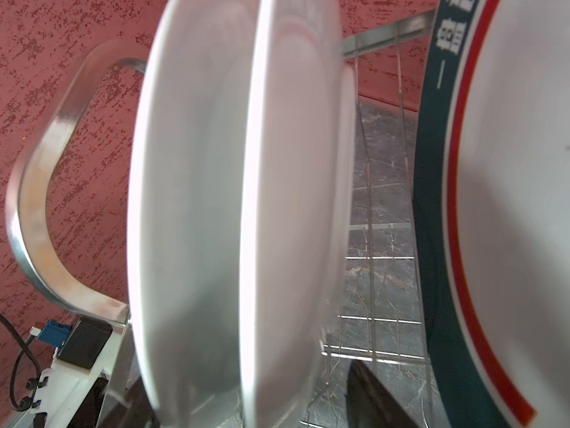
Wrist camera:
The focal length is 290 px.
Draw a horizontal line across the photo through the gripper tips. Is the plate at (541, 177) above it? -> Yes
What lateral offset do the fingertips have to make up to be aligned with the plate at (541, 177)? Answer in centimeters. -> 10.3 cm right
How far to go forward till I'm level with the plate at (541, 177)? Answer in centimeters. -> ~3.3 cm
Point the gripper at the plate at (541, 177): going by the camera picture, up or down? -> Up
